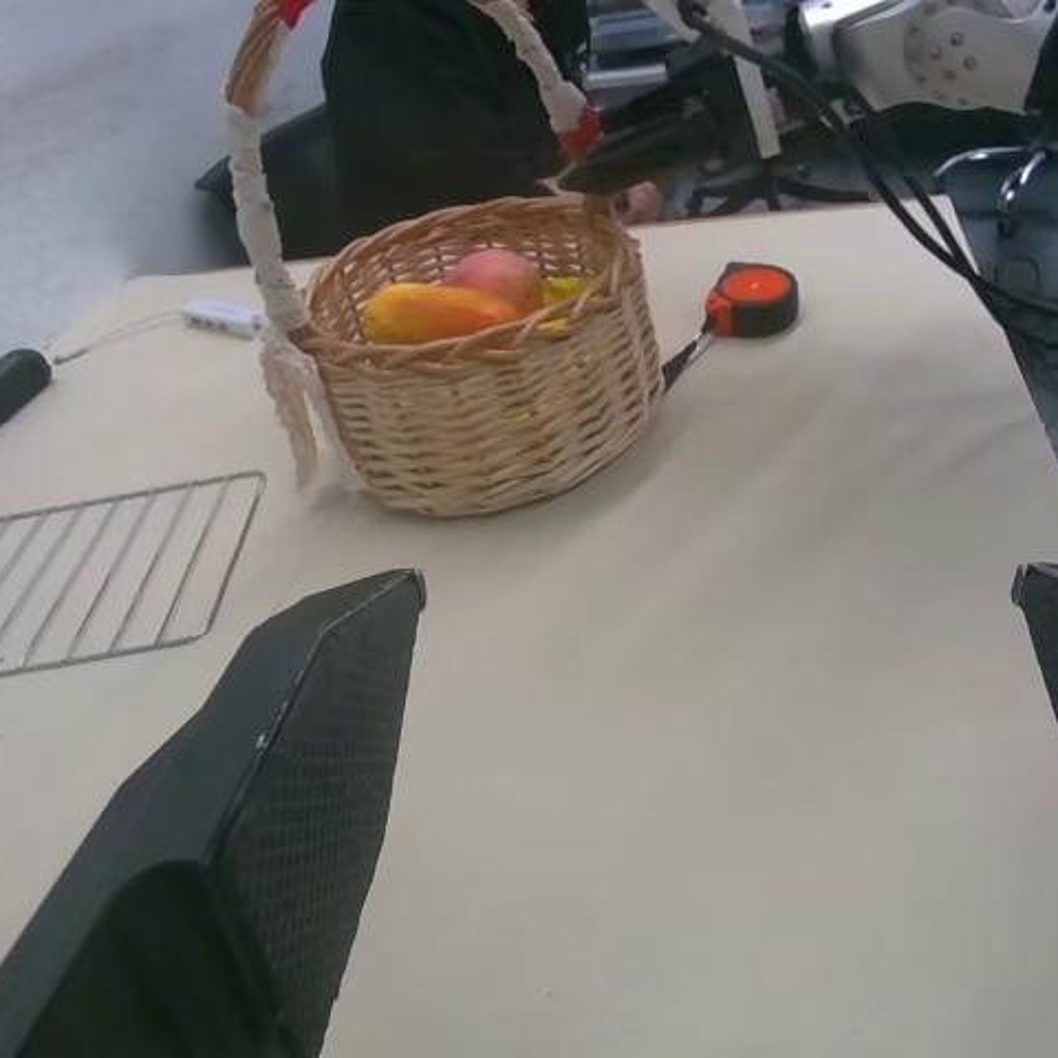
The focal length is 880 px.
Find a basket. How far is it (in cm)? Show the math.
Position in the image: (492, 419)
Endpoints: (256, 277), (610, 217)
Apparent span = √((610 − 256)² + (277 − 217)²) = 359 px
Actual span ≈ 18.9 cm
Distance = focal length × actual span / apparent span = 880 × 18.9 / 359 = 46.3 cm
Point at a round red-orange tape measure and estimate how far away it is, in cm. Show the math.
Position in the image: (750, 303)
Endpoints: (706, 299), (799, 299)
Apparent span = 799 − 706 = 93 px
Actual span ≈ 6.3 cm
Distance = focal length × actual span / apparent span = 880 × 6.3 / 93 = 59.6 cm
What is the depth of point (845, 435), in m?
0.503
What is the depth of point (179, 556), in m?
0.515
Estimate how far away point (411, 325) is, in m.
0.482
